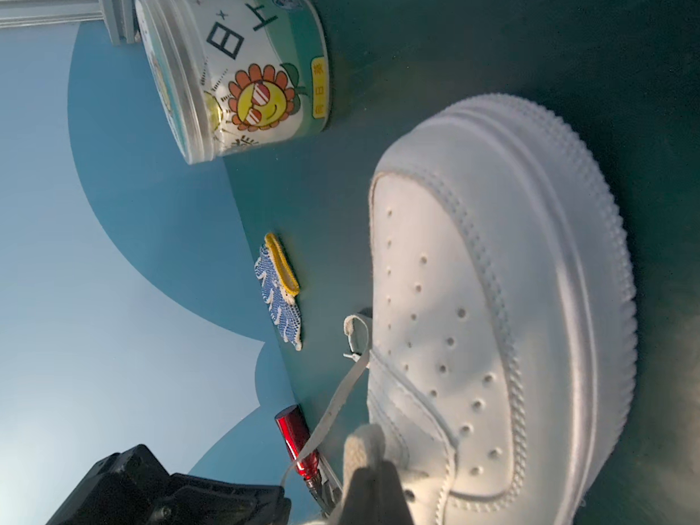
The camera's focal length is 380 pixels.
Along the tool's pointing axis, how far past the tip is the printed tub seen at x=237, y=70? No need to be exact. The printed tub seen at x=237, y=70 is 0.15 meters ahead.
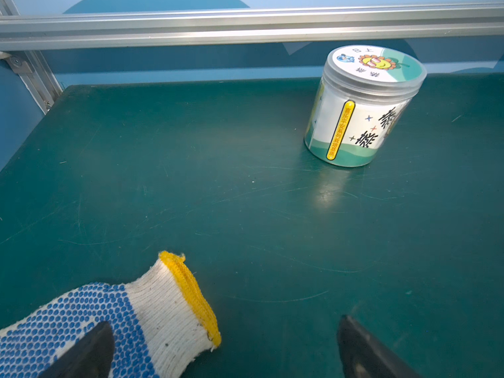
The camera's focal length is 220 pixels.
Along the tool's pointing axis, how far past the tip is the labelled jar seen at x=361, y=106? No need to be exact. The labelled jar seen at x=361, y=106 is 0.14 meters ahead.
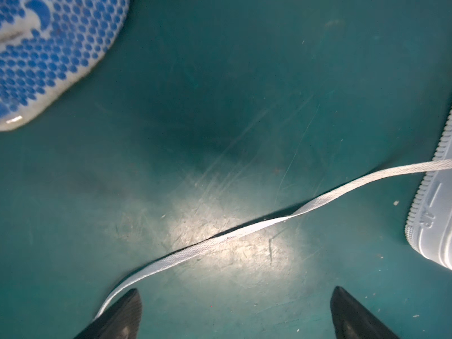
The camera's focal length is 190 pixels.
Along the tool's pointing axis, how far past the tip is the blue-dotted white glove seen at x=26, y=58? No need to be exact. The blue-dotted white glove seen at x=26, y=58 is 0.06 meters ahead.
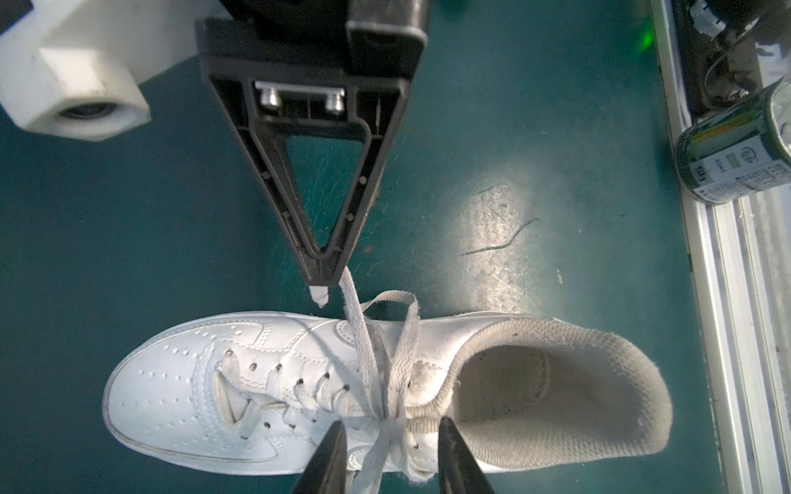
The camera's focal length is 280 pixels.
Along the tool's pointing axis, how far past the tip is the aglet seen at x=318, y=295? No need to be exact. The aglet seen at x=318, y=295 is 0.05 meters ahead.
